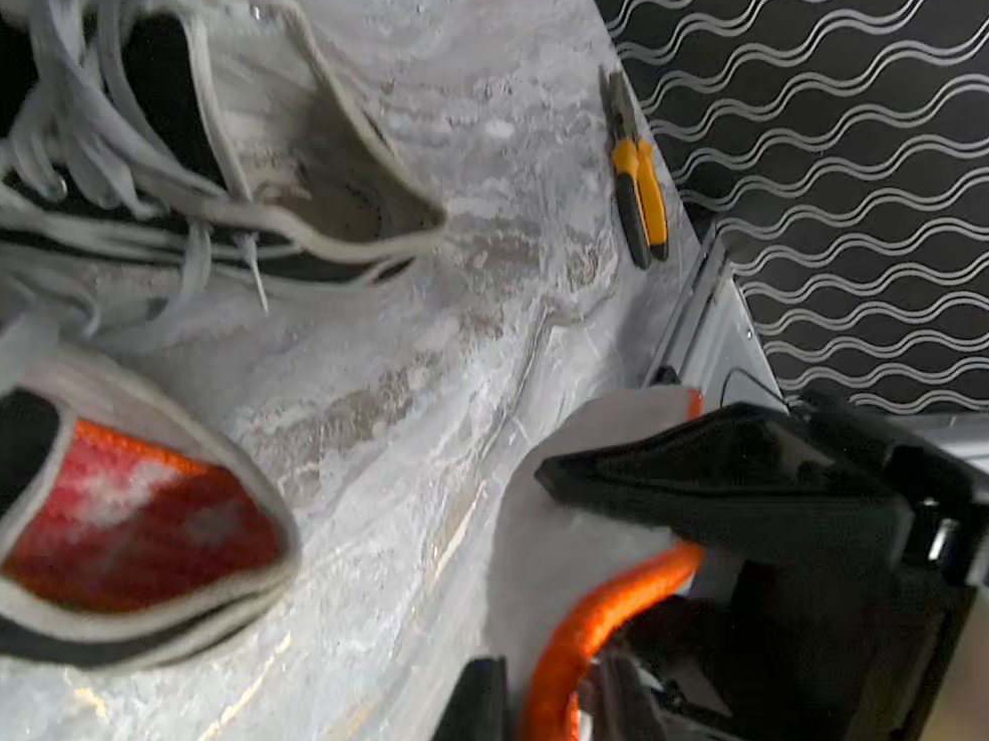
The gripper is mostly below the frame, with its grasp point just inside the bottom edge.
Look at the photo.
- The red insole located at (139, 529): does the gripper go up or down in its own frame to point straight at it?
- Down.
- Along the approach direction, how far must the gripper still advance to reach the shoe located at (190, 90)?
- 15.5 centimeters.
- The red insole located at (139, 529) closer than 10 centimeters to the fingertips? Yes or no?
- No.
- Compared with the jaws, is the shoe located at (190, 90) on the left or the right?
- Left.
